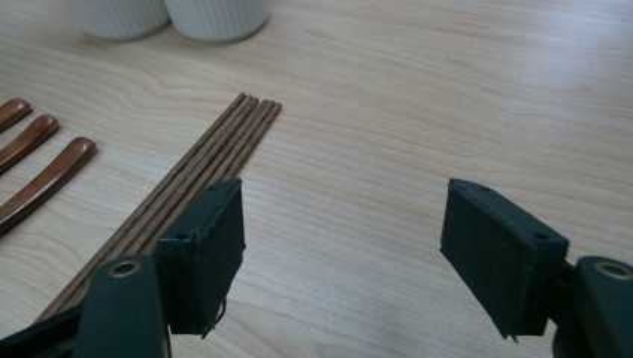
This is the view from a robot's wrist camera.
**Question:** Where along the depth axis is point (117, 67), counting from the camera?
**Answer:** approx. 254 mm

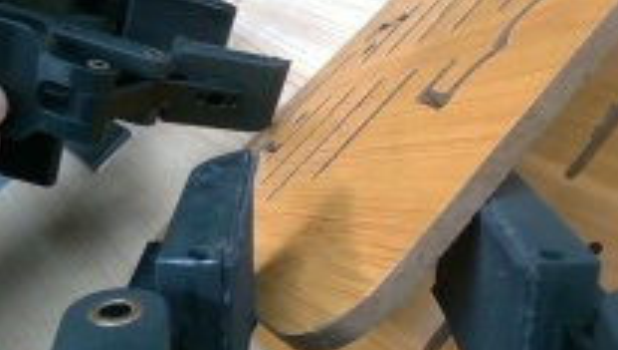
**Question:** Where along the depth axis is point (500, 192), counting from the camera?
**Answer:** approx. 85 mm

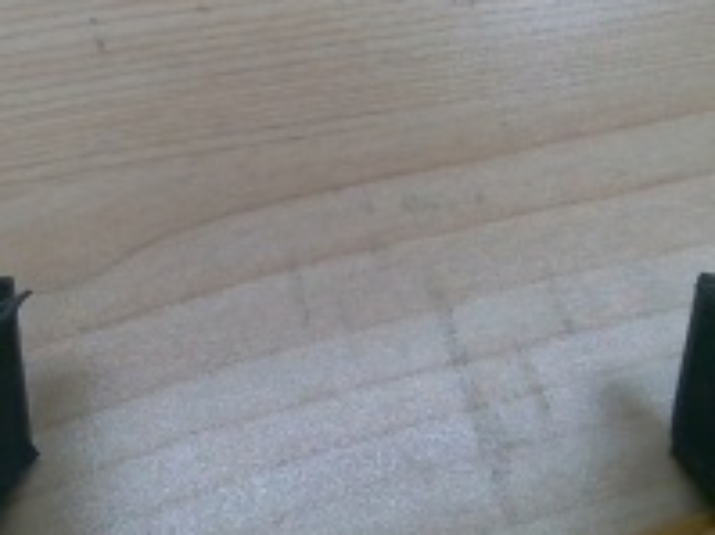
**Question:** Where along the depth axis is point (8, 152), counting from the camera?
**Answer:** approx. 117 mm

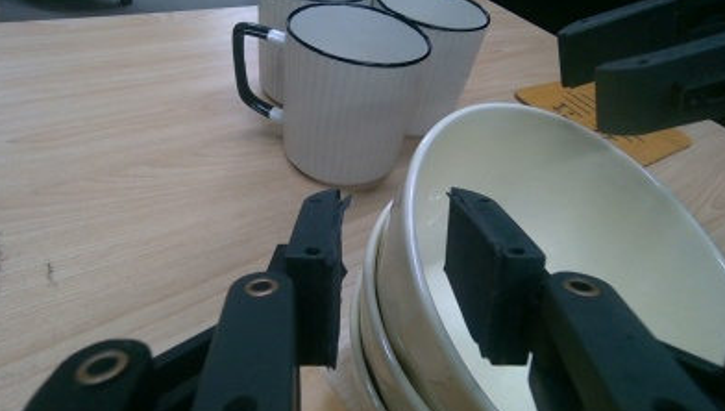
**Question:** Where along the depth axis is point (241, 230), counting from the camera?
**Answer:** approx. 241 mm

